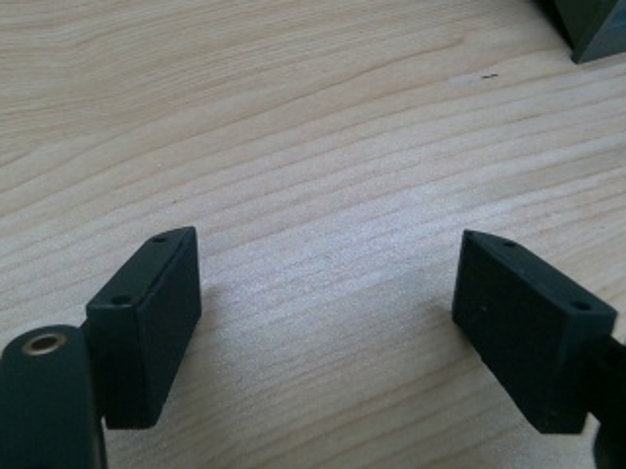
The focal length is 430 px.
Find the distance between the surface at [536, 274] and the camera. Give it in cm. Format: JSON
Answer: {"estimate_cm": 7.6}
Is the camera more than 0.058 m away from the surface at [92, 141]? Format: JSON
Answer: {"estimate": true}
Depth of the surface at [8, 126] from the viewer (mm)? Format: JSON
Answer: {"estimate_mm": 133}
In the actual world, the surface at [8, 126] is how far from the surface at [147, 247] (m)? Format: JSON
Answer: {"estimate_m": 0.092}
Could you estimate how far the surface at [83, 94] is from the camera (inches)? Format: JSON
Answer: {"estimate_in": 5.5}
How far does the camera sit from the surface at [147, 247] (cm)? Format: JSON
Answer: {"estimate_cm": 8.2}
